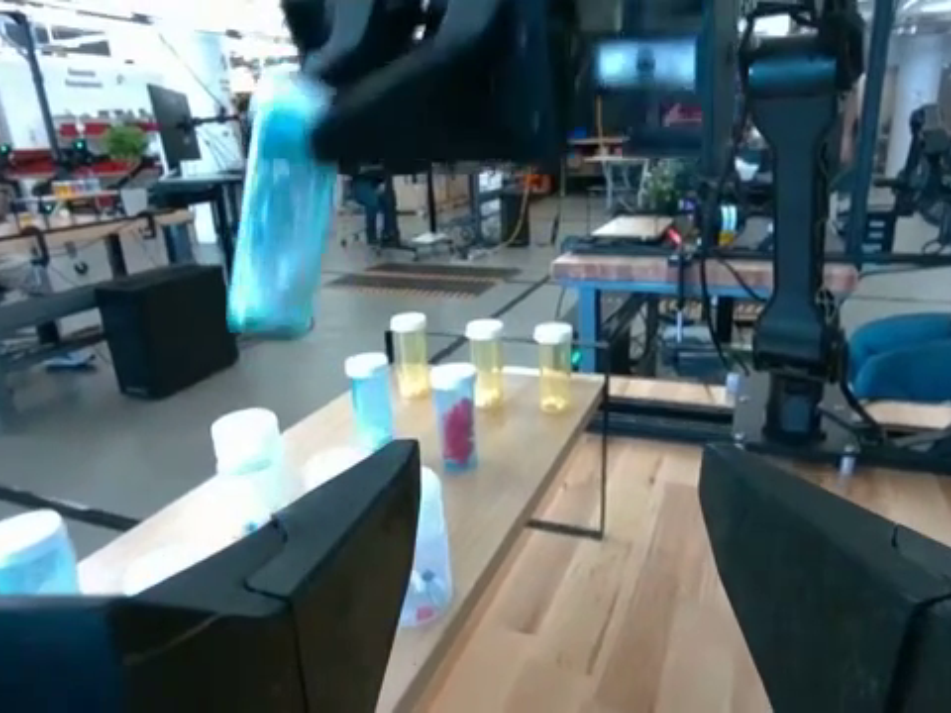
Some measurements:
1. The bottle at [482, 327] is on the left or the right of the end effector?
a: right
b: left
b
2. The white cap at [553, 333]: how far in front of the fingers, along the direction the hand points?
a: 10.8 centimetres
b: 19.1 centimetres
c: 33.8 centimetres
c
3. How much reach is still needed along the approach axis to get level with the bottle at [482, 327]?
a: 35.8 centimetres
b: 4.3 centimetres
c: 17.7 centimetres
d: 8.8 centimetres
a
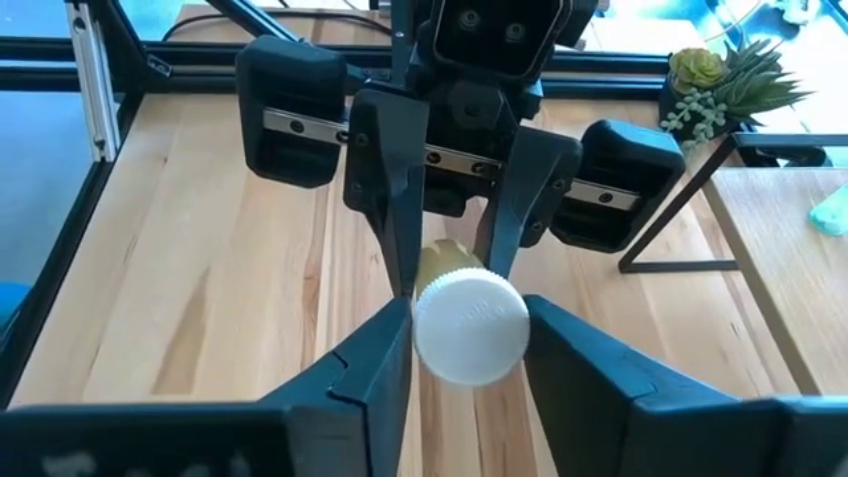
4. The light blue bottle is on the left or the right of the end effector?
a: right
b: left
a
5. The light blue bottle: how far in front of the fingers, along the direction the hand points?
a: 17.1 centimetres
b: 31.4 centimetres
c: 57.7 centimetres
a
